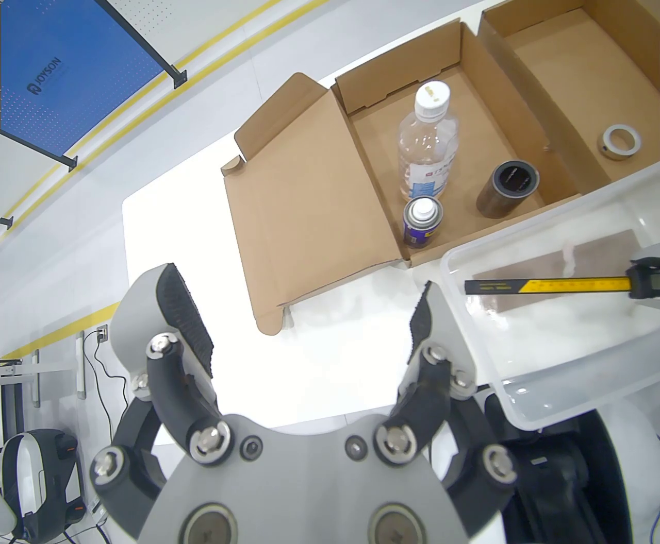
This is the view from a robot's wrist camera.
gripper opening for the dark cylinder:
4.8 centimetres
